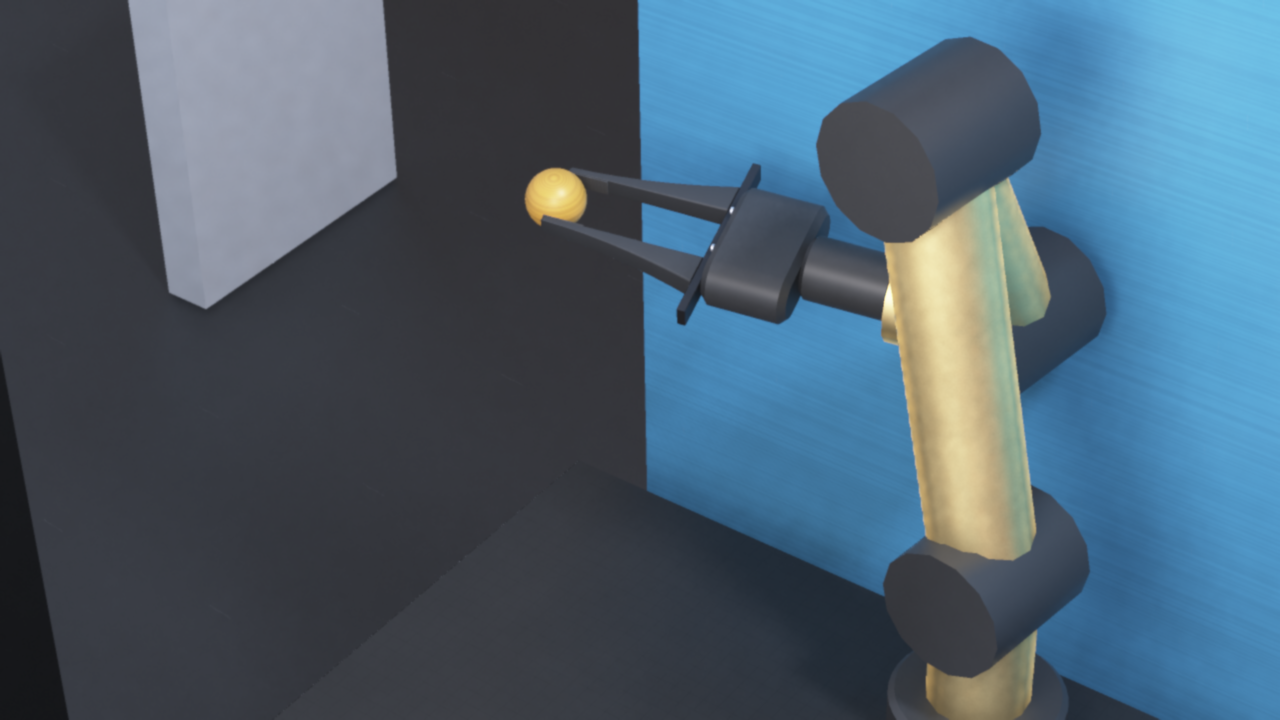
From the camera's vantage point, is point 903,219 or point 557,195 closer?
point 903,219

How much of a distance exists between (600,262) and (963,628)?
6.882 feet

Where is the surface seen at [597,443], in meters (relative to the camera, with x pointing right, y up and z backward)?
(-0.051, -0.101, -3.418)

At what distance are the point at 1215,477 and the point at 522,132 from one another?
7.549 feet

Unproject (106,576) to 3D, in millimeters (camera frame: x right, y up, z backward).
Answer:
(-611, -248, -3233)

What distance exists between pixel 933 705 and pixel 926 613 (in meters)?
0.089

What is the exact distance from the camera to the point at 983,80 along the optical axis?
1.547m

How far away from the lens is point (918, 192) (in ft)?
5.003

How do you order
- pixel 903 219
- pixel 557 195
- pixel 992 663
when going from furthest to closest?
pixel 557 195 > pixel 992 663 > pixel 903 219

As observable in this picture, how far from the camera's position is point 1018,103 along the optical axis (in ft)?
5.099

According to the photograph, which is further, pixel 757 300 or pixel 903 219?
pixel 757 300

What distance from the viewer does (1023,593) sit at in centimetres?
166.2

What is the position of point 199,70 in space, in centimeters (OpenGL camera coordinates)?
(-54.2, 35.6, -347.9)

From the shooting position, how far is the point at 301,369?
11.644 feet

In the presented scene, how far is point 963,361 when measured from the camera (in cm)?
159.7

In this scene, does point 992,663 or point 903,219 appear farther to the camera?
point 992,663

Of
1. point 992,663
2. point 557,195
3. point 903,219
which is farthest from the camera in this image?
point 557,195

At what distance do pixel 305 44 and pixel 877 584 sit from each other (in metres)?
1.799

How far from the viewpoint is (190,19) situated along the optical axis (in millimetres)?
3432

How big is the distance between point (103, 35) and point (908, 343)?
2.838m

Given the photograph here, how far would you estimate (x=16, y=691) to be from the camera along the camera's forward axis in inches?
105.55

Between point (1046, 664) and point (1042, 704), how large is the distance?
1.45 inches

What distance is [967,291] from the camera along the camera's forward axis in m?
1.578
